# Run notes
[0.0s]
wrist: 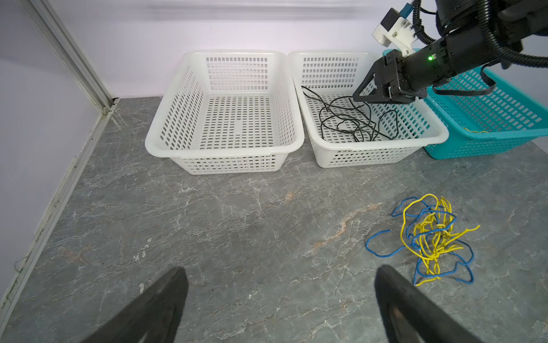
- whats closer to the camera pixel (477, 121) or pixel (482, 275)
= pixel (482, 275)
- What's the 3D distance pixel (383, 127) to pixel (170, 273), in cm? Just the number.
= 54.0
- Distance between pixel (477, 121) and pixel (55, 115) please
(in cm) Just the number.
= 105.0
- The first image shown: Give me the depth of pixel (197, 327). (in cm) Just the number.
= 26.3
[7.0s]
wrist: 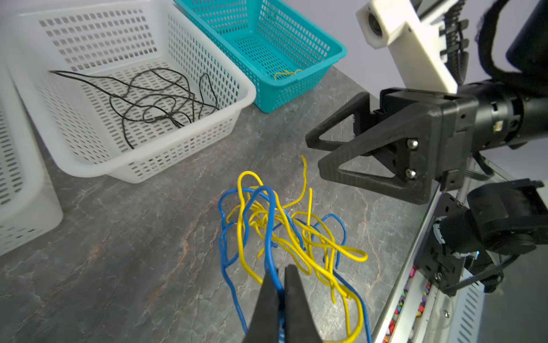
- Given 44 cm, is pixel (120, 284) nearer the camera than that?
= Yep.
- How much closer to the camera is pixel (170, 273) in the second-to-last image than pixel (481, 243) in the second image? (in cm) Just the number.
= 22.6
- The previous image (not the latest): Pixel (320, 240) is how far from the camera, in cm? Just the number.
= 33.9
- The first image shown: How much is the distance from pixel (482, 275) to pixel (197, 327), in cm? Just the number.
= 45.2
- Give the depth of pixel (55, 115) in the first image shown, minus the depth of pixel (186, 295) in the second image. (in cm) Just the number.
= 16.8
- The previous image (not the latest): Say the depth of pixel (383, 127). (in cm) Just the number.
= 49.6
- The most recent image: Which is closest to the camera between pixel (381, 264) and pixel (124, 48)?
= pixel (381, 264)
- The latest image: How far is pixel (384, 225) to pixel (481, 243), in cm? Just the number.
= 13.9
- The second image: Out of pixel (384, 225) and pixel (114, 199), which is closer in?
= pixel (114, 199)
